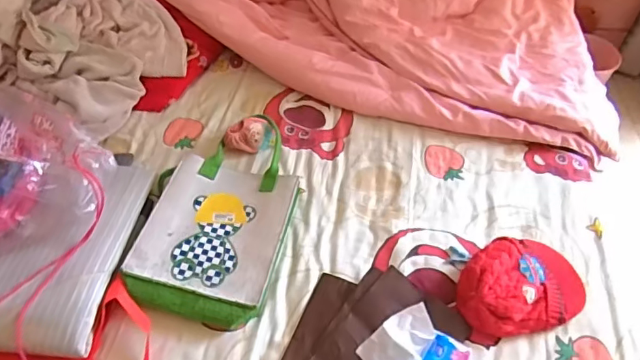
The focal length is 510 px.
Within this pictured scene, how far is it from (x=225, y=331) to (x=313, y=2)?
889mm

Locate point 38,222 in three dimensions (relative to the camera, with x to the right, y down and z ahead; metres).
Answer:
(-0.495, 0.075, 0.892)

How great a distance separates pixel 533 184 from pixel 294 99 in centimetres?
56.7

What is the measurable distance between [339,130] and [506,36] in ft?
1.68

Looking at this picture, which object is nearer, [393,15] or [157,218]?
[157,218]

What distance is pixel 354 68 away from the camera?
1.19 metres

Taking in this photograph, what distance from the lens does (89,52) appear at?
1167 millimetres

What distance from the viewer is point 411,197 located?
1.03 meters

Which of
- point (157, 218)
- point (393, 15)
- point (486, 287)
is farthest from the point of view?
point (393, 15)

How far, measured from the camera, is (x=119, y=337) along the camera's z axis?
2.771 ft

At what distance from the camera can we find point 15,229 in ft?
2.84

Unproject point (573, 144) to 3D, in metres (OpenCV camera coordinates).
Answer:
(0.558, -0.078, 1.115)

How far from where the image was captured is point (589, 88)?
1.21 m

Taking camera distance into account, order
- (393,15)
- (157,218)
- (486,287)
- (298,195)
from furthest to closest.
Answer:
(393,15)
(298,195)
(157,218)
(486,287)

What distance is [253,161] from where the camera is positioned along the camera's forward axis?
1.10 meters

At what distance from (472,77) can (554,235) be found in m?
0.40

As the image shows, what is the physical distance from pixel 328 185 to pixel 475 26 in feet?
2.06

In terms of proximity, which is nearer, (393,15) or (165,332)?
(165,332)

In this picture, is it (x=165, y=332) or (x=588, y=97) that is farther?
(x=588, y=97)

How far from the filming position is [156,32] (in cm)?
122.0

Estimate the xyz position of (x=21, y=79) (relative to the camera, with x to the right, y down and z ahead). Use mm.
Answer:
(-664, -223, 1126)

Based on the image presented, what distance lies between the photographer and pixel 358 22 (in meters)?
1.26

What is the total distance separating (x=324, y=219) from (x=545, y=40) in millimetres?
767
